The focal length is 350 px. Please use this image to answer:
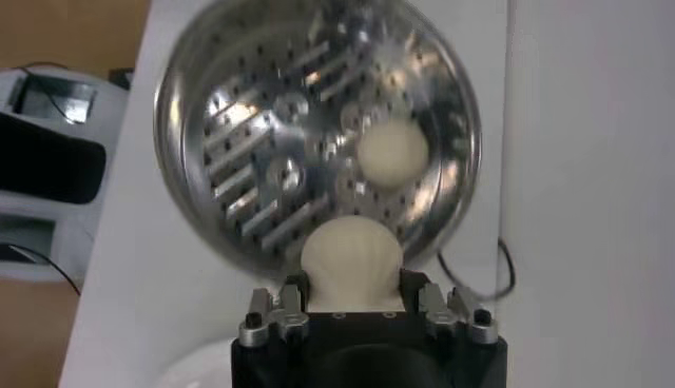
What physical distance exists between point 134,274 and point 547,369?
628 mm

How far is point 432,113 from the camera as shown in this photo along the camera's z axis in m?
0.381

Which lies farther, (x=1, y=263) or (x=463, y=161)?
(x=1, y=263)

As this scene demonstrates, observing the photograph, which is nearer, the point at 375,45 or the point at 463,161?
the point at 463,161

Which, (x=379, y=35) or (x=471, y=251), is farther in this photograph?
(x=471, y=251)

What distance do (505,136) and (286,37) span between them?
0.404 metres

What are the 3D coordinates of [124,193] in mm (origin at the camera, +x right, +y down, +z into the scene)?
(-297, -10, 476)

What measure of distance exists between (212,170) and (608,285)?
0.636m

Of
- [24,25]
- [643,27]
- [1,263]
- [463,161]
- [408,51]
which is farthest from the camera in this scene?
[24,25]

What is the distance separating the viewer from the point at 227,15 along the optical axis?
12.56 inches

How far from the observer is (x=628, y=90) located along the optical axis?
575 millimetres

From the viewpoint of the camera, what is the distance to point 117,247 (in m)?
0.463

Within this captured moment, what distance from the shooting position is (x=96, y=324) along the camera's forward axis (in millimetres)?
444

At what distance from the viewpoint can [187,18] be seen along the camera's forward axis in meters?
0.531

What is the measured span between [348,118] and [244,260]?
187mm

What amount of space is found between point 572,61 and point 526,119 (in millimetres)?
122

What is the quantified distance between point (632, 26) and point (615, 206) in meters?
0.316

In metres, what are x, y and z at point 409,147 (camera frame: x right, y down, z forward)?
(0.069, -0.053, 0.348)

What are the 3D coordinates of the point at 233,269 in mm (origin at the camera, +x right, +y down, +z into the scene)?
(-149, 96, 485)

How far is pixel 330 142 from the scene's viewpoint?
37.7cm

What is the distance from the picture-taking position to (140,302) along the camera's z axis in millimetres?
457

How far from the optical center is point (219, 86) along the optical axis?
0.365 m

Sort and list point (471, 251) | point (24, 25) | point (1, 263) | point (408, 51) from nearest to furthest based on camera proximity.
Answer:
1. point (408, 51)
2. point (471, 251)
3. point (1, 263)
4. point (24, 25)
